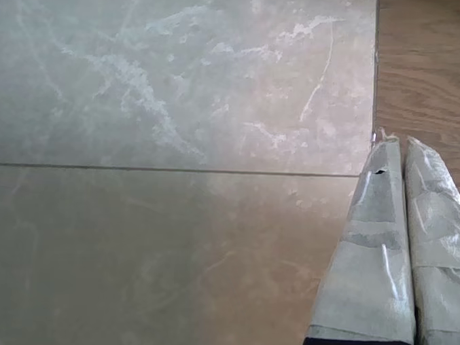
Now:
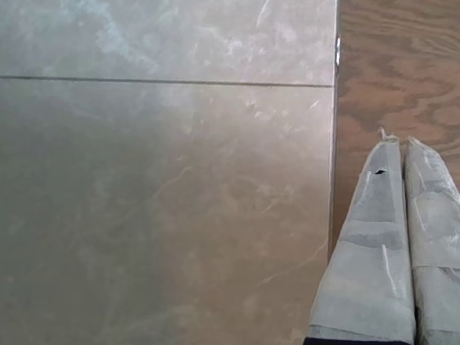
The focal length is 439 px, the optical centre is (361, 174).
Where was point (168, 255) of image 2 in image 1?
[209, 337]
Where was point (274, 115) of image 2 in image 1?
[314, 202]
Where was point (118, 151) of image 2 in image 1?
[166, 235]
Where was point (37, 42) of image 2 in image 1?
[96, 135]
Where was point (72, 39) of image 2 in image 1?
[129, 133]
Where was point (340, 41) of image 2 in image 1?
[375, 136]
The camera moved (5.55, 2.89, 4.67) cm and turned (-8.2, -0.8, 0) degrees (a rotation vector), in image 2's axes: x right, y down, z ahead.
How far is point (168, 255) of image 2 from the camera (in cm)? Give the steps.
Same point in image 1: (209, 337)
Lens distortion: small
With the camera's turn undone = (209, 337) rotated by (8.2, 0.8, 0) degrees = (222, 268)
Disparity in x = 222 − 168 = 54 px
Pixels from centre = 222 − 361 = -139 px
Depth = (focal length × move right − pixels from centre × move ahead) / disparity = (439 × 5.55 − (-139) × 4.67) / 54 = (2436.45 − (-649.13)) / 54 = 3085.58 / 54 = 57.1 cm
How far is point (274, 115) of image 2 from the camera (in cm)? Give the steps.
Same point in image 1: (314, 202)
Lens distortion: small
With the camera's turn undone = (314, 202) rotated by (8.2, 0.8, 0) degrees = (320, 139)
Disparity in x = 320 − 274 = 46 px
Pixels from centre = 320 − 361 = -41 px
Depth = (focal length × move right − pixels from centre × move ahead) / disparity = (439 × 5.55 − (-41) × 4.67) / 46 = (2436.45 − (-191.47)) / 46 = 2627.92 / 46 = 57.1 cm
